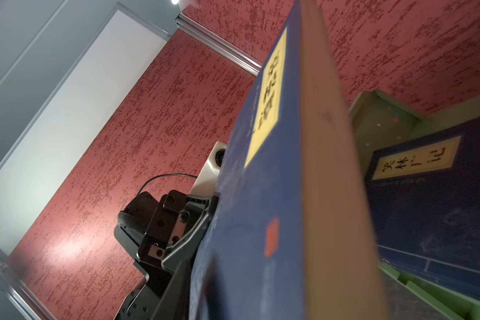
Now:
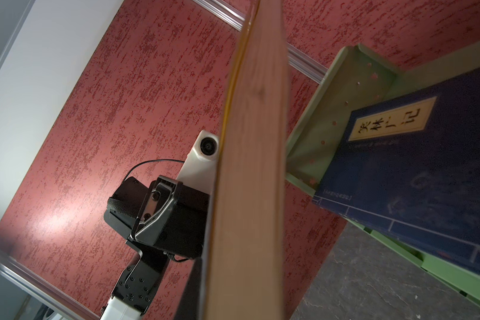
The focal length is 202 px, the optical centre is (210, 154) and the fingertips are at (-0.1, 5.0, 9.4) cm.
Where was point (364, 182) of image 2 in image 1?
[393, 221]
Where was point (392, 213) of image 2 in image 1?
[427, 252]
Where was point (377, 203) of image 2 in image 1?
[409, 242]
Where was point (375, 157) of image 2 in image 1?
[402, 195]
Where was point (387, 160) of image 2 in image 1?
[415, 198]
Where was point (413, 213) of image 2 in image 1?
[450, 251]
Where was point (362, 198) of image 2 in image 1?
[392, 237]
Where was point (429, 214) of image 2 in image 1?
[468, 251]
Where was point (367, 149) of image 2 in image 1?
[393, 188]
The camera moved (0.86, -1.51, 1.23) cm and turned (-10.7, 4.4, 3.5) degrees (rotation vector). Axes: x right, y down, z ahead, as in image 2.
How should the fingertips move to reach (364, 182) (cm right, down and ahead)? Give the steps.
In image 1: (393, 221)
Lens distortion: small, but non-square pixels can throw off triangulation
Estimated depth ~ 20.3 cm
Right of the camera = (x - centre x) * depth / focal length = (364 - 210) * 20.3 / 202 = 15.5 cm
Down from the camera = (y - centre y) * depth / focal length = (182 - 154) * 20.3 / 202 = 2.8 cm
From the fingertips = (right, down, depth) - fingertips = (15.5, 2.8, 20.3) - (-0.1, 5.0, 9.4) = (15.6, -2.2, 10.9) cm
Between the fingers? no
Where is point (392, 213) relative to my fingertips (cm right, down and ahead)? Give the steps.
In image 1: (427, 252)
Lens distortion: small, but non-square pixels can throw off triangulation
Estimated depth ~ 16.1 cm
Right of the camera ~ 14.6 cm
Down from the camera ~ 4.4 cm
From the fingertips = (right, down, depth) - fingertips = (14.6, 4.4, 16.1) - (-0.1, 5.0, 9.4) = (14.7, -0.6, 6.7) cm
Between the fingers? no
